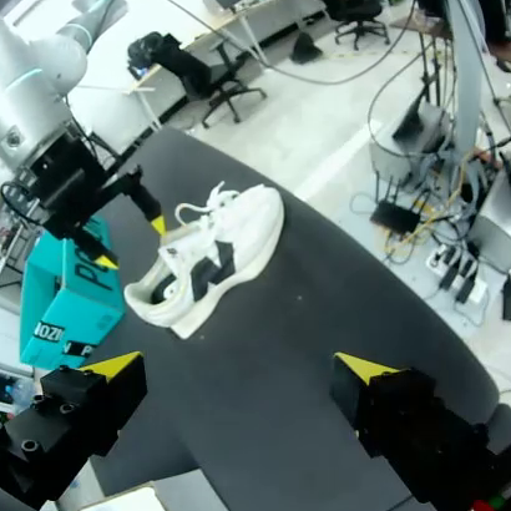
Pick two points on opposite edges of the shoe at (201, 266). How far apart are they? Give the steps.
True size ≈ 26.0 cm
Edges: (163, 326), (253, 187)
Size in pixels = sqrt((253 - 163)^2 + (326 - 187)^2) = 166 px
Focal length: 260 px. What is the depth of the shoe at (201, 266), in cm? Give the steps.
Depth = focal length * true size / size in pixels = 260 * 26.0 / 166 = 40.7 cm
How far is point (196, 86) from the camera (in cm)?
183.2
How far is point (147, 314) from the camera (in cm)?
36.4
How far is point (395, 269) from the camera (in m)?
0.881
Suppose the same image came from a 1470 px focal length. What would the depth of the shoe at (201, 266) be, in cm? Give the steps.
Depth = focal length * true size / size in pixels = 1470 * 26.0 / 166 = 230.2 cm
